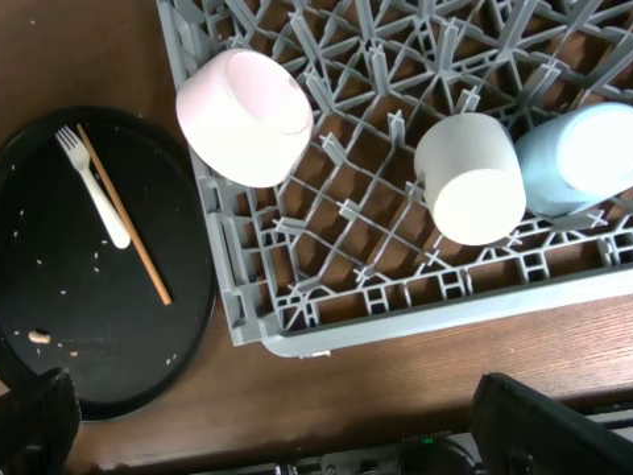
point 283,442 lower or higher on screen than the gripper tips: Lower
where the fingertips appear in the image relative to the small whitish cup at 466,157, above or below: Below
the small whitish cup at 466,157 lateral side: Right
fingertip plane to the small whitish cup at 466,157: 21 centimeters
